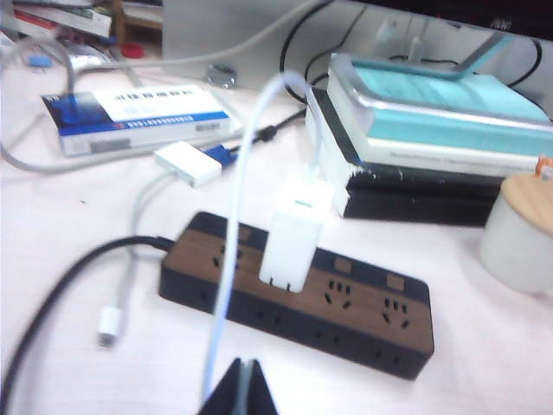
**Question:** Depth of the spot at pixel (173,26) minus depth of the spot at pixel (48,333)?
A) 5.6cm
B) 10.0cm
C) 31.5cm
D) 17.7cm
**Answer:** C

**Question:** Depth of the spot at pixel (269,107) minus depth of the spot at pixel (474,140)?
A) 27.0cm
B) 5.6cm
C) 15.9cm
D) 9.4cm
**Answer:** C

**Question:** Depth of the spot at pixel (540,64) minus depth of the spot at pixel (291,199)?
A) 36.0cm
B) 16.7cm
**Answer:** A

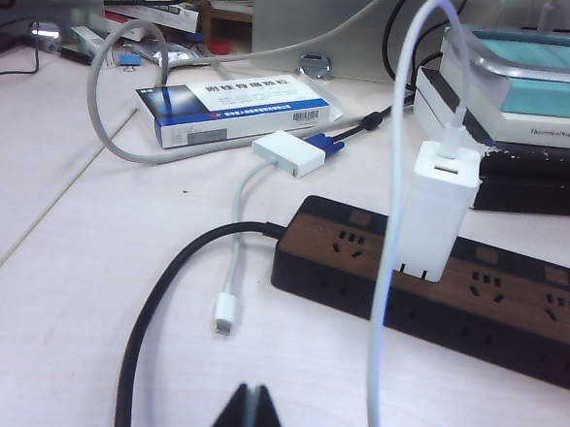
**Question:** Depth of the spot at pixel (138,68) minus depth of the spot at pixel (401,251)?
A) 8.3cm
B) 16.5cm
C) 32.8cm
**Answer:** C

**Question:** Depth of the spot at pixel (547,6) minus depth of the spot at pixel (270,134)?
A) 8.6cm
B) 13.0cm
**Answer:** A

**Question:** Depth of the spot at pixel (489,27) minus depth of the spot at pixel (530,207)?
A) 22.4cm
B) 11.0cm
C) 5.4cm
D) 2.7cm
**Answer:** B

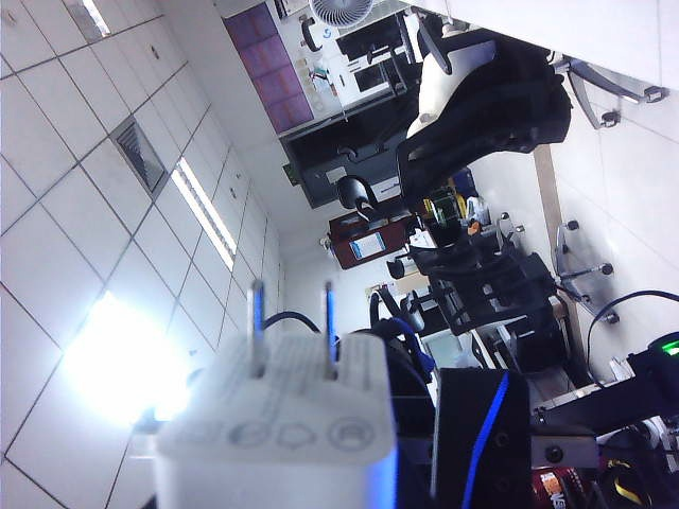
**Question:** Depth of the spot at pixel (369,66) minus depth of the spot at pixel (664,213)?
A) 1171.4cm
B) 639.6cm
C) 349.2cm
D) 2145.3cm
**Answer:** C

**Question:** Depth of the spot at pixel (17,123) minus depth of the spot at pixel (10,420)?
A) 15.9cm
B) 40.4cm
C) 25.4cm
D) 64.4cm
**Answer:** D

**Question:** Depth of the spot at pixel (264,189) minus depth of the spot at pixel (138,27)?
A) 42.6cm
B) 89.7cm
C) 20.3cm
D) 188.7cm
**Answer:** D

